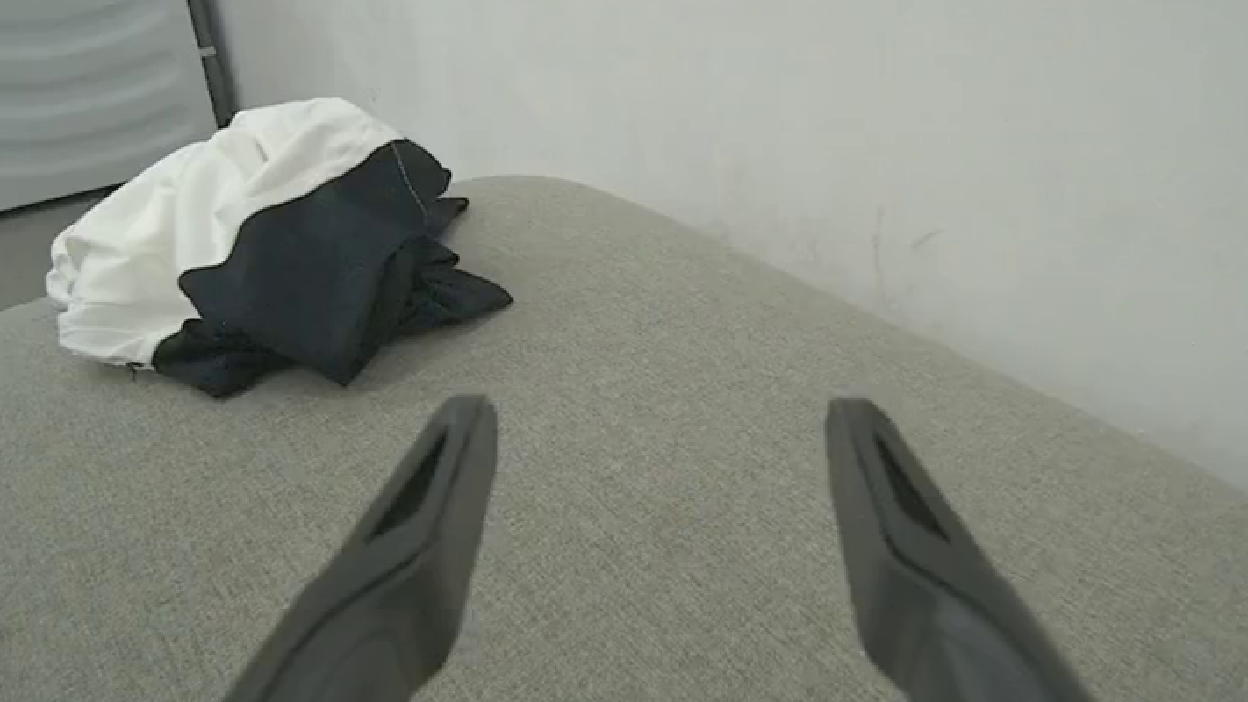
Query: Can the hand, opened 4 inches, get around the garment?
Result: no
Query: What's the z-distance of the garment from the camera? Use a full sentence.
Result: The depth of the garment is 14.9 inches.
